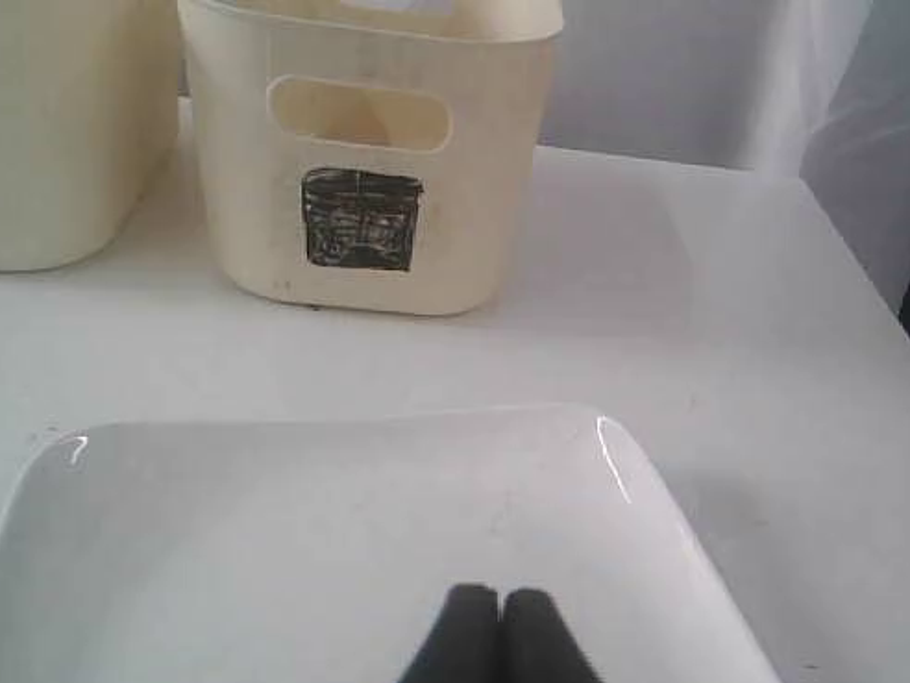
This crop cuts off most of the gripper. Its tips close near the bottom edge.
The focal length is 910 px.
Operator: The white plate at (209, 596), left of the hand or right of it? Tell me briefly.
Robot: I'm going with left.
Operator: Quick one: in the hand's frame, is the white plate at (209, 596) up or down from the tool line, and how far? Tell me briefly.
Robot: It's 107 mm down in the gripper's frame.
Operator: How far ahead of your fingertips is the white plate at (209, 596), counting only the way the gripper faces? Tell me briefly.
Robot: Approx. 186 mm.
